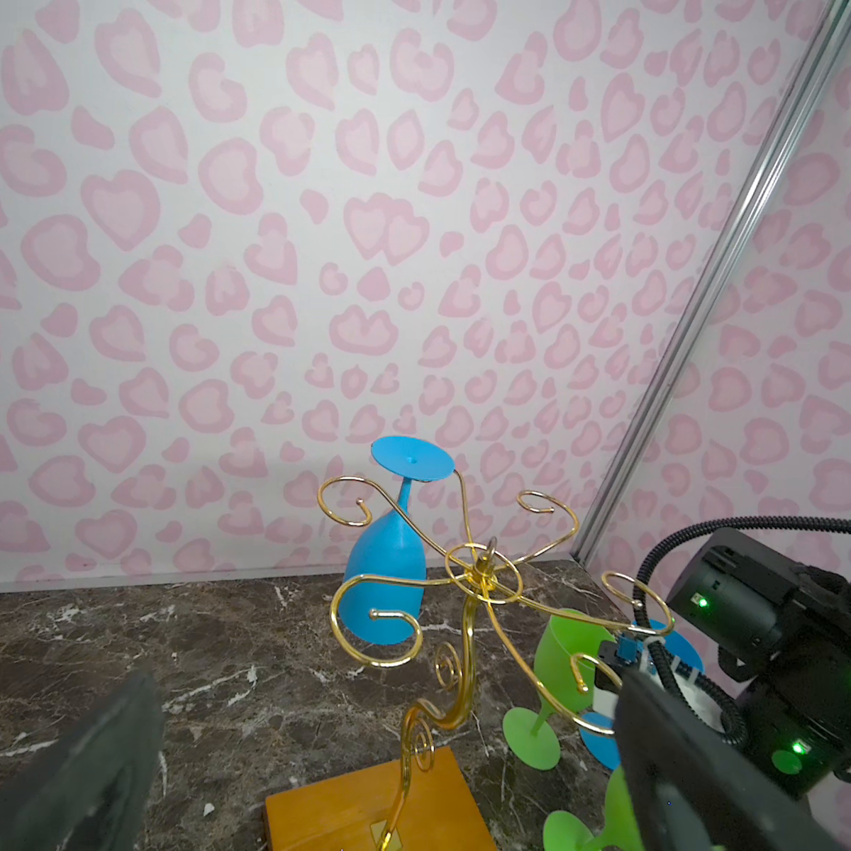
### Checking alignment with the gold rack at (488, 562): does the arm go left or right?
Right.

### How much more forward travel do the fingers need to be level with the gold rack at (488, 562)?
20.2 centimetres.

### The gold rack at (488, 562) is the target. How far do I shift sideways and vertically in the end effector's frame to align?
7.9 centimetres right, 14.8 centimetres down.

